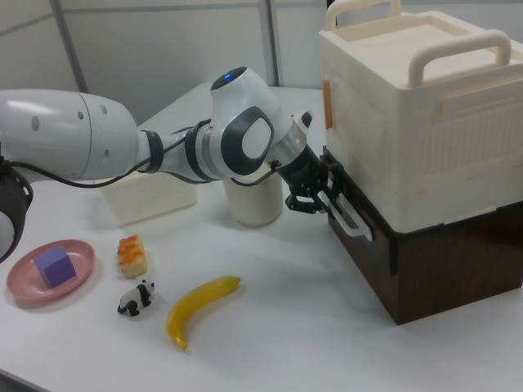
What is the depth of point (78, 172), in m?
0.589
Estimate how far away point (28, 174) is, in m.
0.549
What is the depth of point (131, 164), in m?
0.639
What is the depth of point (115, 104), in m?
0.618
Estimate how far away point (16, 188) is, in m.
0.516
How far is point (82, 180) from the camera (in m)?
0.612
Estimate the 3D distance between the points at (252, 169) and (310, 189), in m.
0.181
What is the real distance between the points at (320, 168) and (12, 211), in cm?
55.1
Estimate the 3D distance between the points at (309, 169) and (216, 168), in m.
0.189
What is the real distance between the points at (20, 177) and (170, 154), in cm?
30.6
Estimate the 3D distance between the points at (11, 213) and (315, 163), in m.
0.528
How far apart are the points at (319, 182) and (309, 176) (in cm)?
3.9
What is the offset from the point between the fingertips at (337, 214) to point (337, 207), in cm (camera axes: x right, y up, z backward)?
-0.2, 1.3, 2.1
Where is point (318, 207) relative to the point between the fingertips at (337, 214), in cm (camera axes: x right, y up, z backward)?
-4.1, 1.5, 2.9
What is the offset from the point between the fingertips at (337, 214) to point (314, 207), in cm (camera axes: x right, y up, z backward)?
-4.9, 1.5, 3.1
